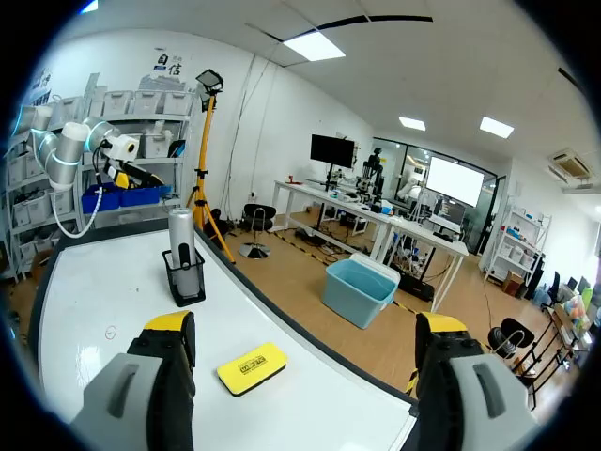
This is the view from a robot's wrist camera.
Question: I'm trying to tell which is farther from the camera, point [254, 124] or point [312, 277].
Answer: point [254, 124]

Question: I'm trying to tell which is farther from the camera, point [277, 64] or point [377, 158].
Answer: point [377, 158]

Question: I'm trying to tell which is farther from the camera, point [357, 247] or point [254, 116].
Answer: point [357, 247]

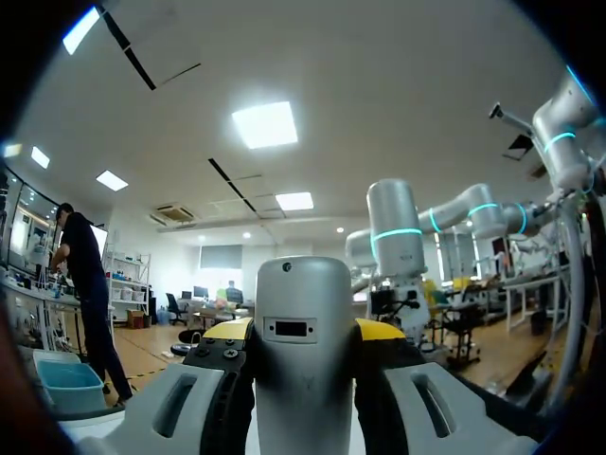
Question: I'm trying to tell which is farther from the camera, point [160, 273] or point [285, 150].
Answer: point [160, 273]

Question: I'm trying to tell which is farther from the camera, point [195, 292] or point [258, 169].
Answer: point [195, 292]

